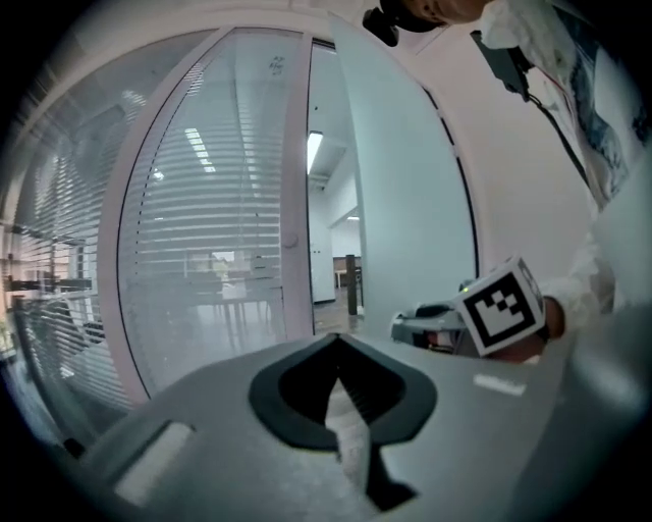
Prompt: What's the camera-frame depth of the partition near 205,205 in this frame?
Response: 24.4 centimeters.

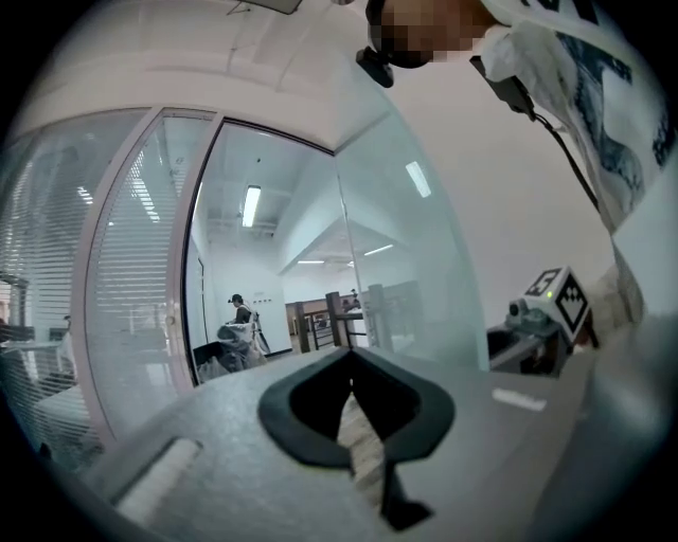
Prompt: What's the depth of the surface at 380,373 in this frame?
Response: 7.2 centimeters.

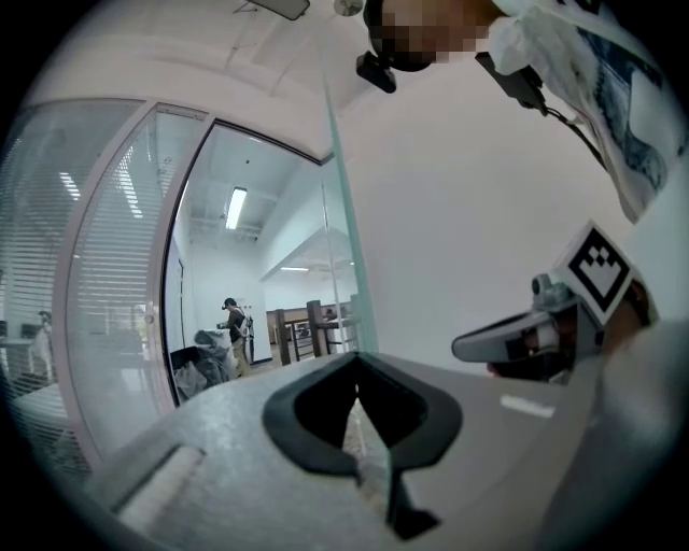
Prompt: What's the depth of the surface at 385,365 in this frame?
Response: 8.3 centimeters.

